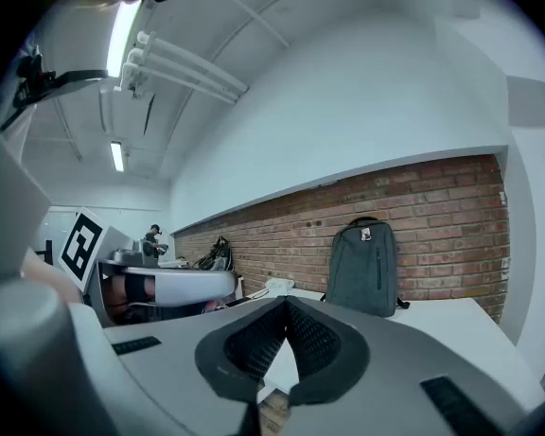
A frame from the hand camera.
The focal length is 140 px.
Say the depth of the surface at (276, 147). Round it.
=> Roughly 37 inches from the viewpoint.
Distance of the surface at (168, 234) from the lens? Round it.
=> It's roughly 139 inches from the lens.
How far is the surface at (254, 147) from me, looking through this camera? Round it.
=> I'd say 44 inches.
